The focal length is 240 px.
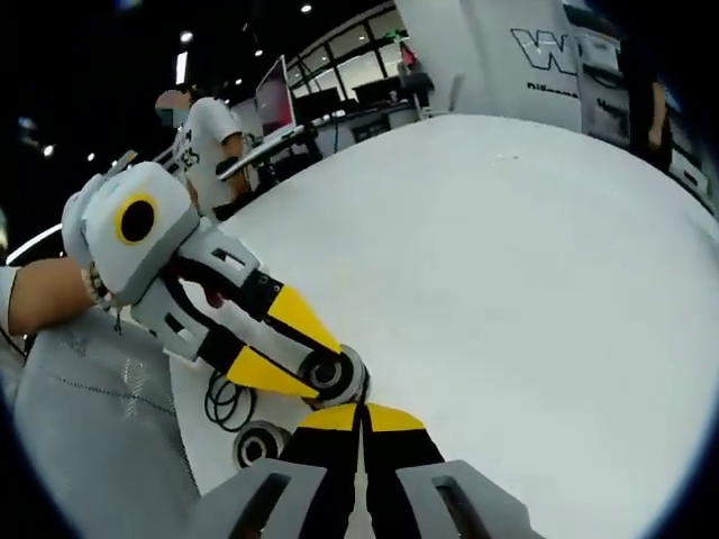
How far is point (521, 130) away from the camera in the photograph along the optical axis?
1.311ft

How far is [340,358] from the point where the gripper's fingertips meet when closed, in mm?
26

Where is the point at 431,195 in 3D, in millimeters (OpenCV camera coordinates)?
(84, -108, 265)

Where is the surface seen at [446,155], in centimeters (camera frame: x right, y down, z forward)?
(14.8, -22.8, 35.4)

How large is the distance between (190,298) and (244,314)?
15.9 cm

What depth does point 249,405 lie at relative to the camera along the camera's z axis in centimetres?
14.6

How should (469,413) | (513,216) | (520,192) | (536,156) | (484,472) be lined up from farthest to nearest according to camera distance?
(536,156), (520,192), (513,216), (469,413), (484,472)

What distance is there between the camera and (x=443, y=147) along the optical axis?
0.391 metres

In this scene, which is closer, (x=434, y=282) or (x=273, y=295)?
(x=273, y=295)

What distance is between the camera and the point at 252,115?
3.116m

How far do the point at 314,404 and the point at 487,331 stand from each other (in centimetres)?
11.3

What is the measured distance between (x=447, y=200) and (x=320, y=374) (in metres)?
0.226

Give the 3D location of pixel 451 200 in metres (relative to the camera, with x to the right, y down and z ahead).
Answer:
(0.101, -0.097, 0.245)

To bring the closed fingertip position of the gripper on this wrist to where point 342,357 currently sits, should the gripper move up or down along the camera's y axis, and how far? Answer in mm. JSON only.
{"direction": "up", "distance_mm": 21}

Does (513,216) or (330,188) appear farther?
(330,188)

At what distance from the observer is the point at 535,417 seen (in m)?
0.086

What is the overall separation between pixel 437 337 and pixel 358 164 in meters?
0.414

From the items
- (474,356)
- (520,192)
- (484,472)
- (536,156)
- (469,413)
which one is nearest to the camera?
(484,472)

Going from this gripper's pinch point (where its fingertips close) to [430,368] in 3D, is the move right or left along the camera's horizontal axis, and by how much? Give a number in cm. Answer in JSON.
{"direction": "right", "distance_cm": 3.6}

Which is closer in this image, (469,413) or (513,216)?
(469,413)

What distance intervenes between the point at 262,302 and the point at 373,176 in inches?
12.29

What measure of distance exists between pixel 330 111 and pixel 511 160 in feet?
7.211

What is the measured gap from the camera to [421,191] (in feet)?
0.915

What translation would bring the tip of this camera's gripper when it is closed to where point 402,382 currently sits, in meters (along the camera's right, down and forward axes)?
(0.020, -0.005, 0.004)

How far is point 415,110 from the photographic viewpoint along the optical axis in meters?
1.653

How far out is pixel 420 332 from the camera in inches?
5.85

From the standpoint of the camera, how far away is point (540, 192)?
0.210m
